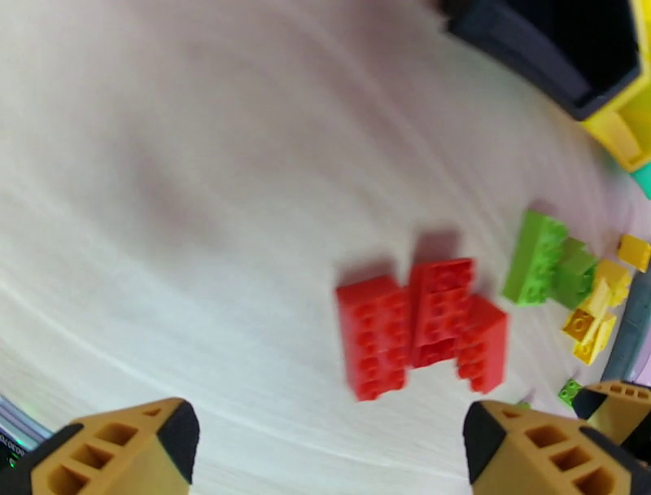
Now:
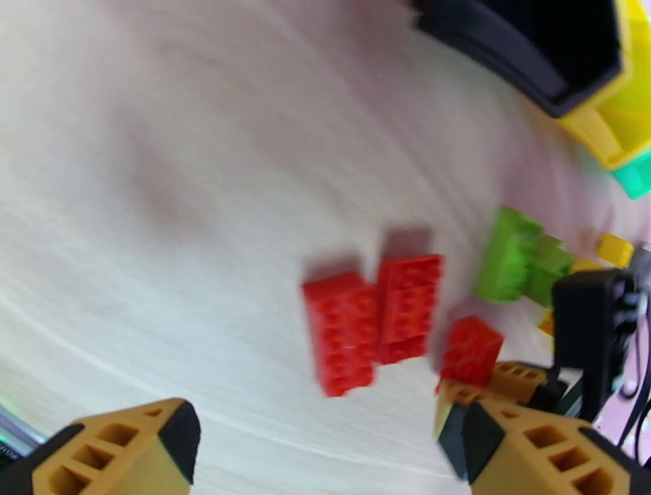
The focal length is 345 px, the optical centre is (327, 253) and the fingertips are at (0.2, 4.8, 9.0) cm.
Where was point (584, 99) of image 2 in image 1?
[606, 102]
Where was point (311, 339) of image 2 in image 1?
[344, 343]
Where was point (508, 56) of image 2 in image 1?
[533, 60]
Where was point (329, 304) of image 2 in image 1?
[362, 308]
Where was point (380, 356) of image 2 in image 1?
[412, 359]
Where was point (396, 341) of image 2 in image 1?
[428, 344]
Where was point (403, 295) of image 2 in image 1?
[435, 299]
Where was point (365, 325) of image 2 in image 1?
[398, 328]
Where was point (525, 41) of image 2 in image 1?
[549, 44]
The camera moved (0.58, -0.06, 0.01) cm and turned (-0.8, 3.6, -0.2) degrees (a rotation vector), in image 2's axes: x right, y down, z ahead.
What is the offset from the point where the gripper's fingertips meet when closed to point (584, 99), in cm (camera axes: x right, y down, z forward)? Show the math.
In image 1: (606, 102)
Lens distortion: too large to triangulate
Depth ≈ 14.1 cm
Right of the camera ≈ 15.4 cm
Down from the camera ≈ -9.2 cm
From the fingertips = (right, down, depth) - fingertips = (15.4, -9.2, 14.1) - (0.2, 4.8, 9.0) = (15.2, -14.0, 5.1) cm
Between the fingers? no
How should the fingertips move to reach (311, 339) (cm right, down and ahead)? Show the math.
In image 1: (344, 343)
Lens distortion: small
Corrected for the turn = (344, 343) rotated by (0.8, -3.6, 0.2) degrees = (322, 338)
Disparity in x = 322 - 311 = 11 px
Pixels from centre = 322 - 327 = -5 px
Depth = (focal length × move right - pixels from centre × move ahead) / disparity = (345 × 0.58 - (-5) × 0.01) / 11 = (200.1 - (-0.05)) / 11 = 200.15 / 11 = 18.2 cm
Right of the camera = (x - centre x) × depth / focal length = (311 - 327) × 18.2 / 345 = -0.8 cm
Down from the camera = (y - centre y) × depth / focal length = (339 - 253) × 18.2 / 345 = 4.5 cm
From the fingertips = (right, down, depth) - fingertips = (-0.8, 4.5, 18.2) - (0.2, 4.8, 9.0) = (-1.0, -0.3, 9.2) cm
Between the fingers? no
